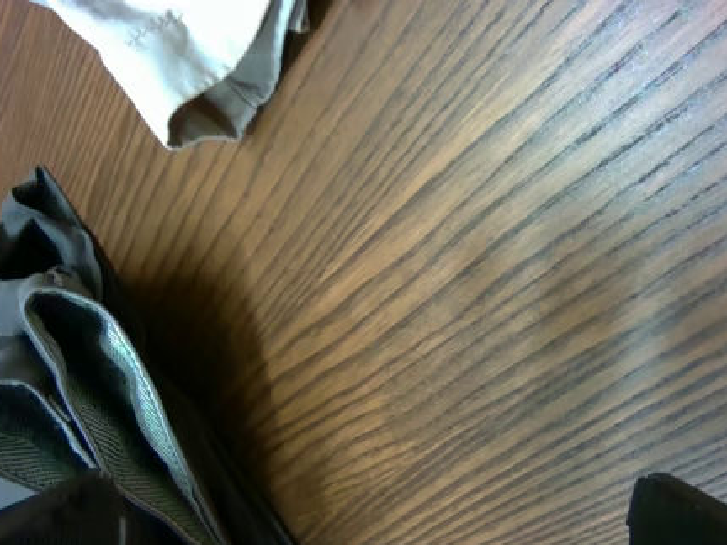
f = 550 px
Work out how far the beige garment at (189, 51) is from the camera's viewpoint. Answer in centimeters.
The range from the camera to the beige garment at (189, 51) is 16.8 cm.
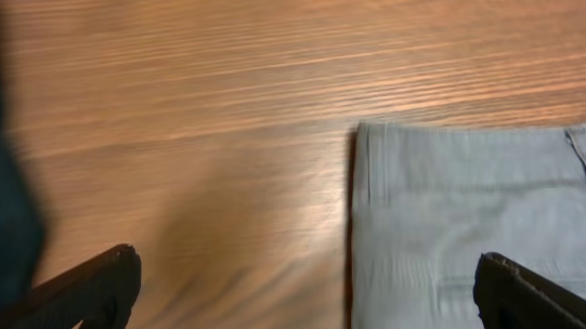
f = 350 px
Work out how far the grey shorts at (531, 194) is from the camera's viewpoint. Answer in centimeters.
The range from the camera to the grey shorts at (531, 194) is 23.8 cm.
